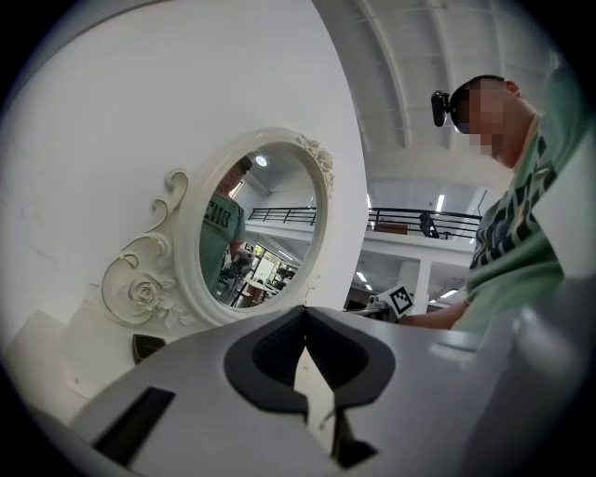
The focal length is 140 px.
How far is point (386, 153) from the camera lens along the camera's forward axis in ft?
12.85

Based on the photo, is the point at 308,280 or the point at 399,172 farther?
the point at 399,172

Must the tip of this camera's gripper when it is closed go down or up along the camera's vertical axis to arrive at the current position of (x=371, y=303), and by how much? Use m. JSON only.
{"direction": "down", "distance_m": 0.121}

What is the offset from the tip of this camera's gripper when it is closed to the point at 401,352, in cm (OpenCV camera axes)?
(3.8, -0.1, -6.5)

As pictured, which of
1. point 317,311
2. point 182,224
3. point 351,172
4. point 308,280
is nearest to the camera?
point 317,311

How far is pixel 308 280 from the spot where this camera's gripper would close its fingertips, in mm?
479

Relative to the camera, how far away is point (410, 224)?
10.262 feet

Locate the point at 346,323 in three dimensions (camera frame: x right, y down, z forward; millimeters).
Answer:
(28, 52, 75)

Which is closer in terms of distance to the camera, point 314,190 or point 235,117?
point 235,117

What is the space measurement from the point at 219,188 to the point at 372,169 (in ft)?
18.27

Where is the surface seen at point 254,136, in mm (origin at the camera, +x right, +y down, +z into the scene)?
(-114, -255, 301)

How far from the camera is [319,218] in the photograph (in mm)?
645

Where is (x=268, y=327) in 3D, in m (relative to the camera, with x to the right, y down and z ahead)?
(-0.019, 0.053, 0.074)

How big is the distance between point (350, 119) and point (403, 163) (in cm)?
461.1

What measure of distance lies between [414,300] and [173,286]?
10.600 ft

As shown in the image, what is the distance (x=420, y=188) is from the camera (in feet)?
13.05

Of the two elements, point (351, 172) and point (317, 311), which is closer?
point (317, 311)

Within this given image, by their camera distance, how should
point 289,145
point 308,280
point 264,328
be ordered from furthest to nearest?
point 308,280
point 289,145
point 264,328

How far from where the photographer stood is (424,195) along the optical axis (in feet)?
13.28

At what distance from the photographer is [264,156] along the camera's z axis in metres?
0.37

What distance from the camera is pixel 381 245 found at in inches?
118.24

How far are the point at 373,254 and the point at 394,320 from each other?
3.48m

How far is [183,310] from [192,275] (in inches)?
3.57

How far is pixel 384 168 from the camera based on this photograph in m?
4.24

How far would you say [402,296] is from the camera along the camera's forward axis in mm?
275

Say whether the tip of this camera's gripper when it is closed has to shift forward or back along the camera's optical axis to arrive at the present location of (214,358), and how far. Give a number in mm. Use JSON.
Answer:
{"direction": "back", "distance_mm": 64}

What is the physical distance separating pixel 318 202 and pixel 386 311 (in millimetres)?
507
